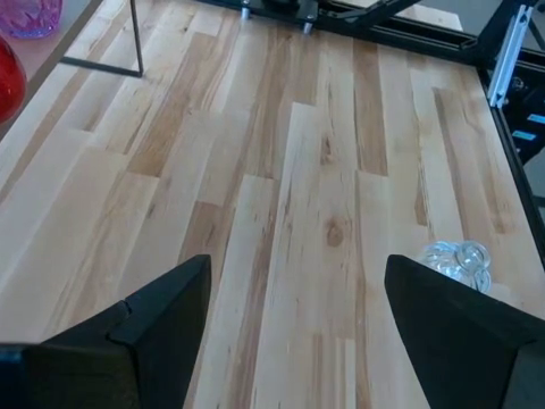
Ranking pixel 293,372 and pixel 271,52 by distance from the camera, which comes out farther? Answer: Pixel 271,52
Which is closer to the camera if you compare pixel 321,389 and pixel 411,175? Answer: Pixel 321,389
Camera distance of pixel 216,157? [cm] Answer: 43.2 cm
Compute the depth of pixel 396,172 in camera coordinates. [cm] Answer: 47.0 cm
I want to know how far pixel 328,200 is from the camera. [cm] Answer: 42.4 cm
